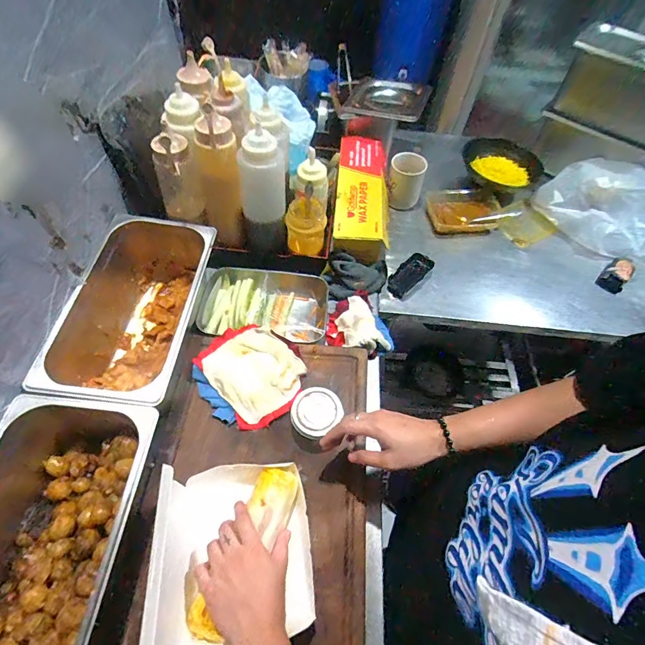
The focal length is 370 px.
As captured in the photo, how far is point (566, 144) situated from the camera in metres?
0.880

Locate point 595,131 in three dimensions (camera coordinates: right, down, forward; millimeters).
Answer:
(631, -440, 860)

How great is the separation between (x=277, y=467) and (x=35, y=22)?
62.0 centimetres

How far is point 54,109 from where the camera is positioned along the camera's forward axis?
483mm

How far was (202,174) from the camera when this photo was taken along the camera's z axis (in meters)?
0.638

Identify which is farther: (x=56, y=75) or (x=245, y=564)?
(x=56, y=75)

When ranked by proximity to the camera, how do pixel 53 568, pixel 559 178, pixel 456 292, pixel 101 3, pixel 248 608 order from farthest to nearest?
pixel 559 178 → pixel 456 292 → pixel 101 3 → pixel 53 568 → pixel 248 608

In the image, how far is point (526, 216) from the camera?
33.52 inches

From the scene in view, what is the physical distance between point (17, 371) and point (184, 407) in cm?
21.7

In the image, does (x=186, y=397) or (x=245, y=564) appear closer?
(x=245, y=564)

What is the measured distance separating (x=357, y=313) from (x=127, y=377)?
404mm

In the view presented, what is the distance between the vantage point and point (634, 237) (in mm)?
838

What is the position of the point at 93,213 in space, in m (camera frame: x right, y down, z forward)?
(-0.358, -0.171, 0.583)

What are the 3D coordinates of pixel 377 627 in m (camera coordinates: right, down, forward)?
(0.069, 0.382, 0.465)

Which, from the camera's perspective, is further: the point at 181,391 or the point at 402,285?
the point at 402,285

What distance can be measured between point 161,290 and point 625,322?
93.8 centimetres

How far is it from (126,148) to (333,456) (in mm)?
583

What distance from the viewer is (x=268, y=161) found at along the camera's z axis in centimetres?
59.4

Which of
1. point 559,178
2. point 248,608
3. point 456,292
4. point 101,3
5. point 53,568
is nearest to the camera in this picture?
point 248,608

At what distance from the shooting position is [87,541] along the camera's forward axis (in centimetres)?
46.1

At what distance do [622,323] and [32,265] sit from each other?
102.1cm

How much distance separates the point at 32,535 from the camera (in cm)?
46.8

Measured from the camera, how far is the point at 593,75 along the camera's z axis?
2.580ft
